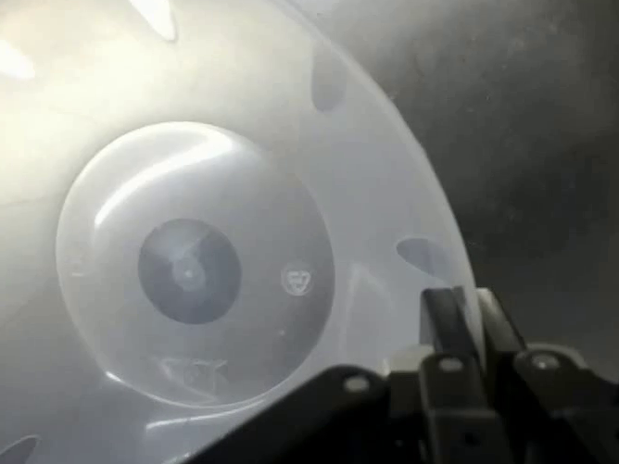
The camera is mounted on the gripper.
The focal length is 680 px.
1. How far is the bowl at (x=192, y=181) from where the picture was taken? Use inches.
9.4
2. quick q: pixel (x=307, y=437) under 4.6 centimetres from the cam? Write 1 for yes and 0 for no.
0
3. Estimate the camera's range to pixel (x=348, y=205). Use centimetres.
21.6
